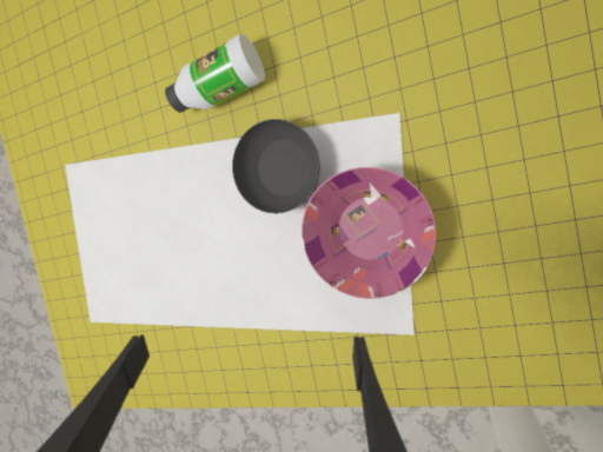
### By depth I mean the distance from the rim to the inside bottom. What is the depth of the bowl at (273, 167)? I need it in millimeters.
27

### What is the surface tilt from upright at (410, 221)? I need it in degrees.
38

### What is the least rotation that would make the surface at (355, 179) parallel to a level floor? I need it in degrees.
53

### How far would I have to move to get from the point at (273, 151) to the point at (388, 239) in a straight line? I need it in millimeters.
155

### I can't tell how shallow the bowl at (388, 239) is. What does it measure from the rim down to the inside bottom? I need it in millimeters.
38

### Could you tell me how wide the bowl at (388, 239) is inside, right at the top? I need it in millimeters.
122

